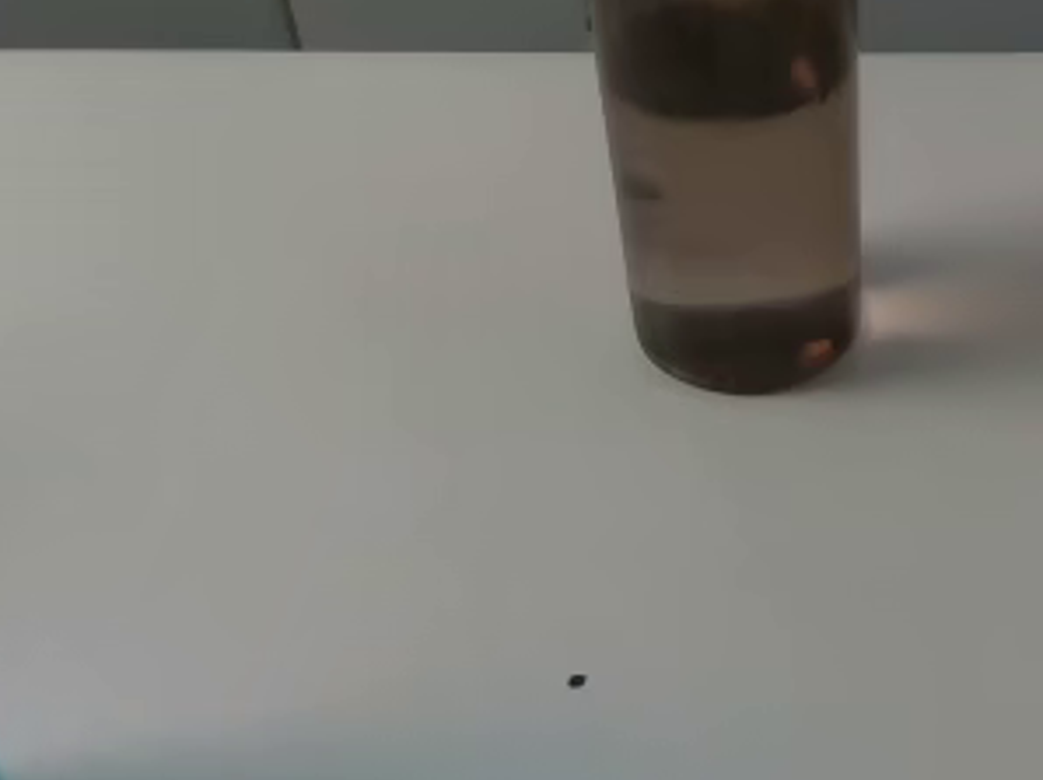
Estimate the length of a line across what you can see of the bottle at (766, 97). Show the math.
Real span ≈ 6.1 cm
Opposite edges: (608, 102), (856, 95)
Apparent span = √((856 − 608)² + (102 − 95)²) = 248 px
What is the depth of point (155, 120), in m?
0.64
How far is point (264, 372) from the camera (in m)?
0.56
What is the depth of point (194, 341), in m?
0.56
